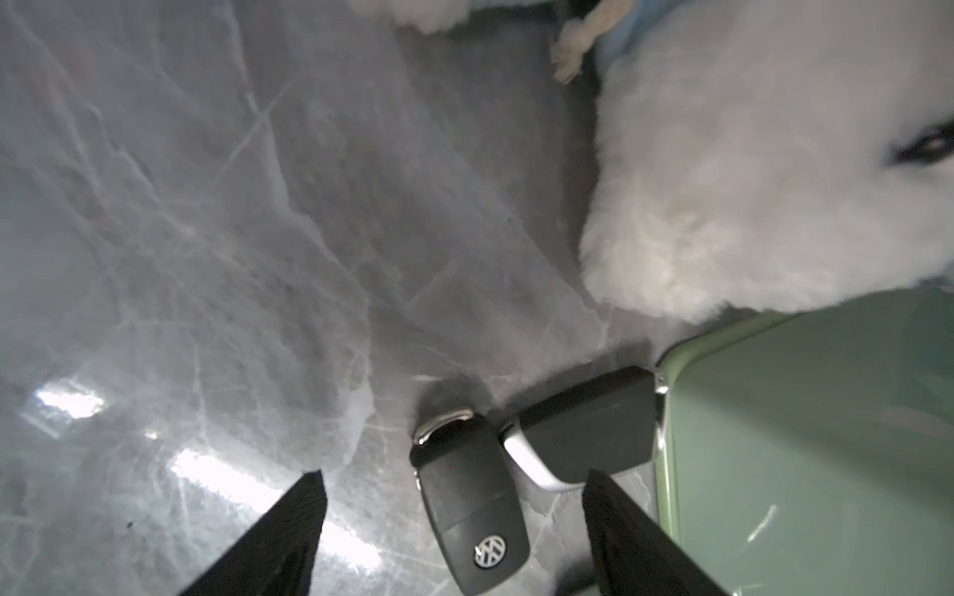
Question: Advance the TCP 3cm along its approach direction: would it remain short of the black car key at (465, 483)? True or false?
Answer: False.

